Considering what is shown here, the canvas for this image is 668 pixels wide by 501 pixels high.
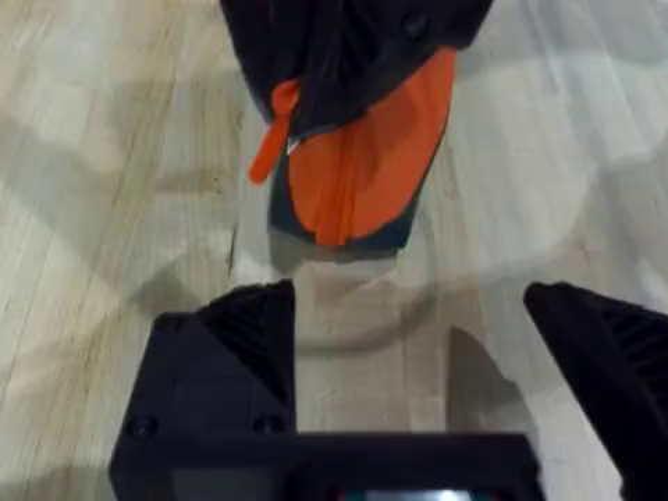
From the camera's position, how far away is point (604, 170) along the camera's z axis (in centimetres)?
35.7

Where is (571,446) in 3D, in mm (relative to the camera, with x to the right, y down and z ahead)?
(115, 95, 256)

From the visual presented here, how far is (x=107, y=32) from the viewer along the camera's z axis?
326 millimetres

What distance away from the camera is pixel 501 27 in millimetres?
414

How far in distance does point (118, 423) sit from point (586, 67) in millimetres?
411

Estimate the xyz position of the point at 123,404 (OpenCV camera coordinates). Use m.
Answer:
(-0.094, 0.069, 0.219)

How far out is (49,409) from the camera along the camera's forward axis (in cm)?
21.1

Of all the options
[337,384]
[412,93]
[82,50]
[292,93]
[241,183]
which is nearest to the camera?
[292,93]

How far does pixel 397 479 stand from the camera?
10.0 cm

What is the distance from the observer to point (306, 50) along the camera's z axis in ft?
0.542

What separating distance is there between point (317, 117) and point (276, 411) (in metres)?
0.090

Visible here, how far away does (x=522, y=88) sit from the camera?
0.382 m

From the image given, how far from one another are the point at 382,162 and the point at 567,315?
0.309 feet

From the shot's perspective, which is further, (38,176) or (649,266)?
(649,266)

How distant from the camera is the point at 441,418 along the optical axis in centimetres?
24.8

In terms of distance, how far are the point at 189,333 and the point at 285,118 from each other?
0.078m

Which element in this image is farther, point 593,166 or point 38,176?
point 593,166
